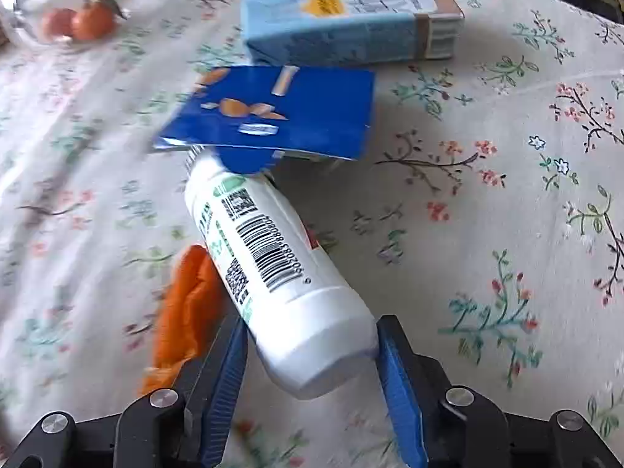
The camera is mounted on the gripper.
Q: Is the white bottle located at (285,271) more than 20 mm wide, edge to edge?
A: yes
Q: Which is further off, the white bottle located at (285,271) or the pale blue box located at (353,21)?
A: The more distant is the pale blue box.
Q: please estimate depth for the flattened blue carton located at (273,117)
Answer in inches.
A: Somewhere near 6.0 in.
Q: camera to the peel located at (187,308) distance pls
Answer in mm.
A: Close to 139 mm.
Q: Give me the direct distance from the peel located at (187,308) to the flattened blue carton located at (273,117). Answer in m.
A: Around 0.085 m.
